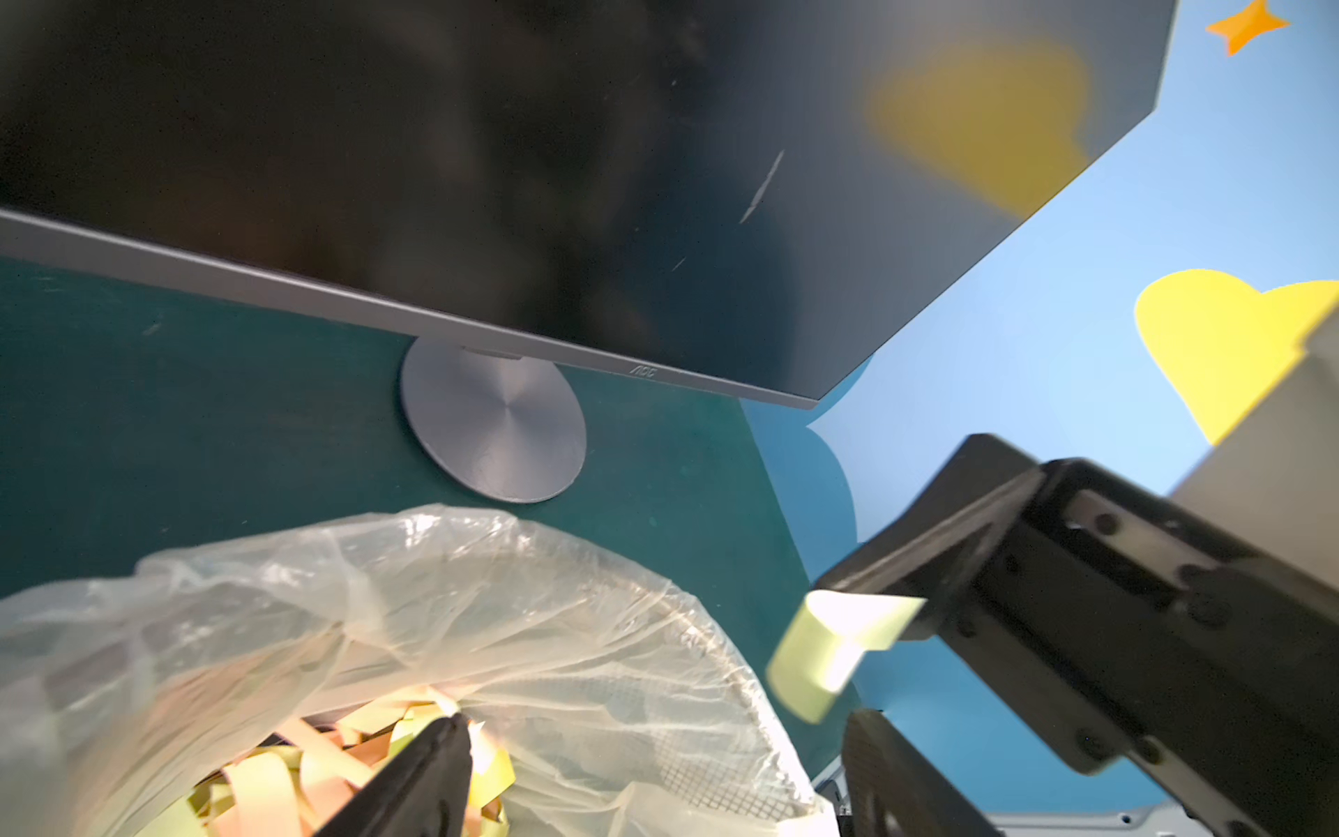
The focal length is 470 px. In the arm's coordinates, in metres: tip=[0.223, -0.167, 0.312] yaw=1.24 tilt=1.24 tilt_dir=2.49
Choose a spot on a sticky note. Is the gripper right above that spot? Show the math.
Sticky note: pixel (832, 646)
Where the gripper would land: (363, 783)
Offset right in the image ≈ 0.039 m
Offset up in the image ≈ 0.016 m
Image right, in the arm's axes = (cos(yaw), sin(yaw)) = (cos(1.24), sin(1.24)) = (0.325, 0.946)
Image up, in the arm's axes = (-sin(yaw), cos(yaw)) = (-0.946, 0.325)
Move = offset right × image right + offset up × image up = 0.039 × (0.325, 0.946) + 0.016 × (-0.946, 0.325) = (-0.002, 0.042) m
Target = tip + move = (0.223, -0.167) + (-0.002, 0.042) = (0.221, -0.125) m
Length of the move = √((-0.002)² + 0.042²) = 0.042 m
Lined up (within 0.02 m)? 0.042 ≥ 0.02, so no
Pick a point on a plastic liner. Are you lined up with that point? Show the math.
Plastic liner: pixel (434, 581)
Where the gripper would land: (363, 783)
Offset right in the image ≈ -0.038 m, after correcting for the viewing angle (in raw pixels, the point is right of the landing spot)
Offset up in the image ≈ 0.030 m
Image right, in the arm's axes = (cos(yaw), sin(yaw)) = (cos(1.24), sin(1.24)) = (0.325, 0.946)
Image up, in the arm's axes = (-sin(yaw), cos(yaw)) = (-0.946, 0.325)
Move = offset right × image right + offset up × image up = -0.038 × (0.325, 0.946) + 0.030 × (-0.946, 0.325) = (-0.041, -0.026) m
Target = tip + move = (0.223, -0.167) + (-0.041, -0.026) = (0.182, -0.193) m
Length of the move = √((-0.041)² + (-0.026)²) = 0.049 m
Lined up (within 0.02 m)? 0.049 ≥ 0.02, so no
